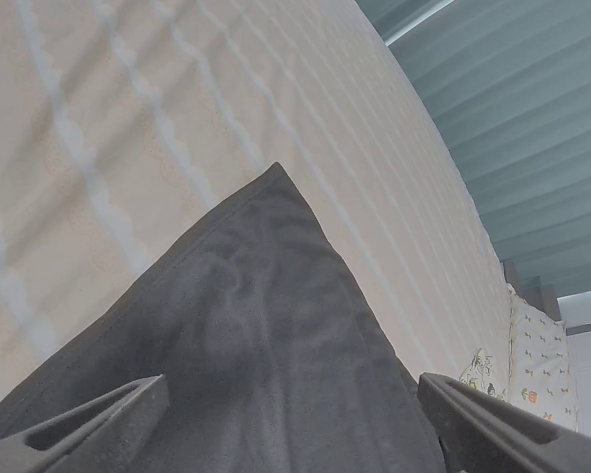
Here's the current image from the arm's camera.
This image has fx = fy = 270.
### Which of these is closer to the viewer: the surface at [359, 98] or the surface at [430, 35]?
Closer: the surface at [359, 98]

### Quick one: the surface at [179, 455] nearer the lens than the surface at [269, 391]? True or false?
true

### Which is nearest the camera out of the surface at [371, 214] and the surface at [164, 471]?
Should be the surface at [164, 471].

